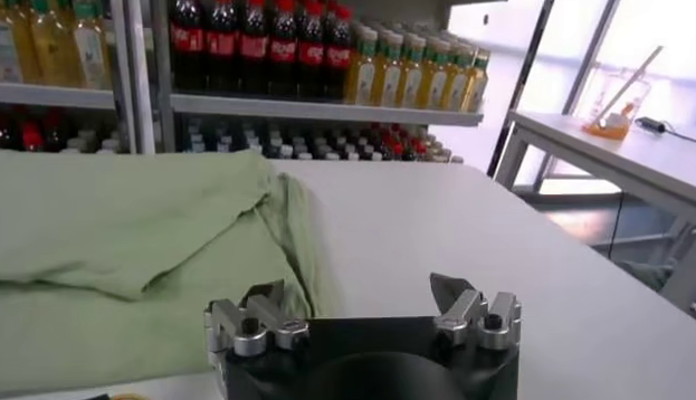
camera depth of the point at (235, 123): 113.6 cm
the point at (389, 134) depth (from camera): 121.5 cm
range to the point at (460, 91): 109.3 cm
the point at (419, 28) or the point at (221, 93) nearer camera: the point at (221, 93)
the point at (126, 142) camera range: 77.9 cm
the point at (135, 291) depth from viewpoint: 22.9 cm
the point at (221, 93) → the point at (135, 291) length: 75.5 cm
